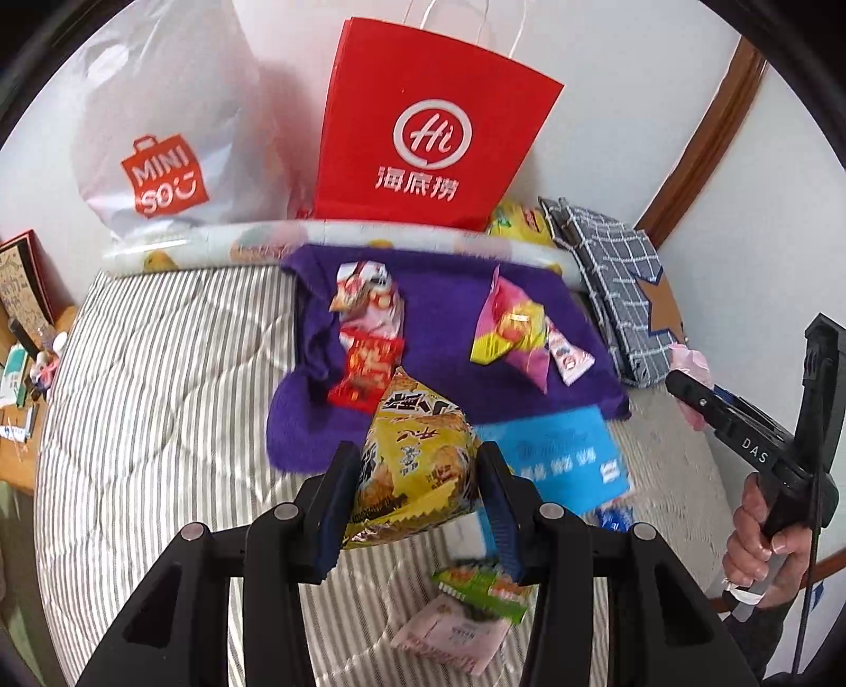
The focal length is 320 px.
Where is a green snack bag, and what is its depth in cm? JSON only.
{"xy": [483, 587], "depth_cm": 16.2}
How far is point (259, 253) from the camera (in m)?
0.289
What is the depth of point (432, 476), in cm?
9.3
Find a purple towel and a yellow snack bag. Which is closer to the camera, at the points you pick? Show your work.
Purple towel: at (444, 291), depth ≈ 36.2 cm
Yellow snack bag: at (418, 456), depth ≈ 9.7 cm
Depths: 9.7 < 36.2
Closer: yellow snack bag
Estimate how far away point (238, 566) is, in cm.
6.0
